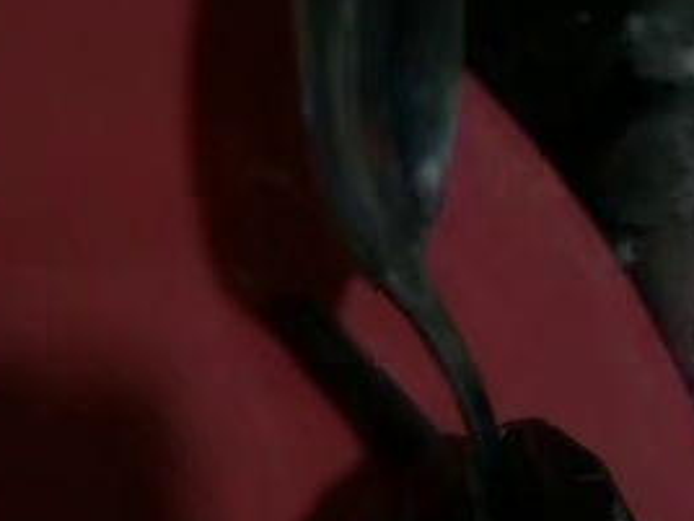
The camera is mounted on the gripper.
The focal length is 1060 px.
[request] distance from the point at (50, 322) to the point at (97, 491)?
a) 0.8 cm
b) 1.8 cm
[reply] b
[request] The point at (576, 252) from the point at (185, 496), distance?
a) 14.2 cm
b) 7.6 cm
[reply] b
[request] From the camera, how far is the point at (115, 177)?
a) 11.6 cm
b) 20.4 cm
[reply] a
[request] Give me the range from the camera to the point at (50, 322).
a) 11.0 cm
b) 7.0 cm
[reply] a
